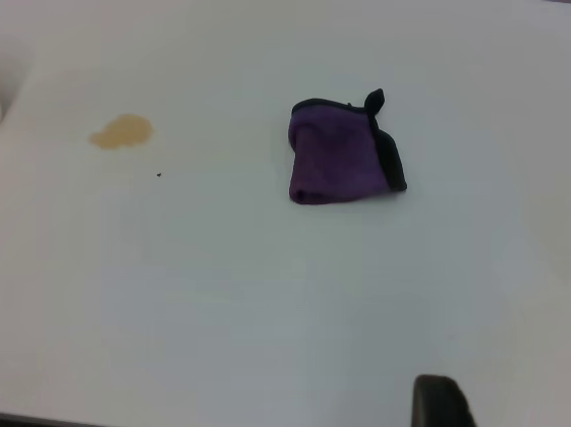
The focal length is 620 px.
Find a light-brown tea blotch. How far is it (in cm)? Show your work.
Position in the image: (121, 131)
Edge pixels: (90, 136), (151, 126)
Size in the image = √((151 − 90)² + (136 − 126)²) = 62 px
True size ≈ 6.1 cm
Distance = focal length × true size / size in the image = 620 × 6.1 / 62 = 61.0 cm
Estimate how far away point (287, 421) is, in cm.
47.7
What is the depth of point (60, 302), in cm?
52.7
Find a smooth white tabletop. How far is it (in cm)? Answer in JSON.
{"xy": [277, 325], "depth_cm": 51.9}
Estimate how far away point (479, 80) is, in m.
0.678
